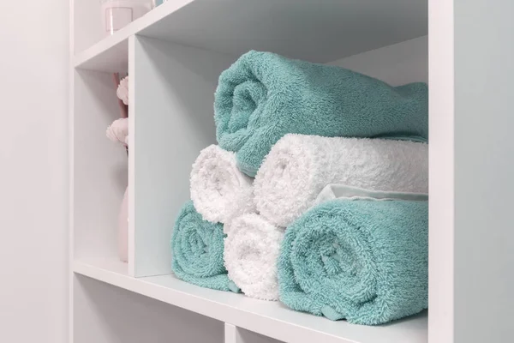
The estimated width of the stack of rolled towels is 346 mm.
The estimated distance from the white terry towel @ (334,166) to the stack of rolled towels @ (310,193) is 42 mm.
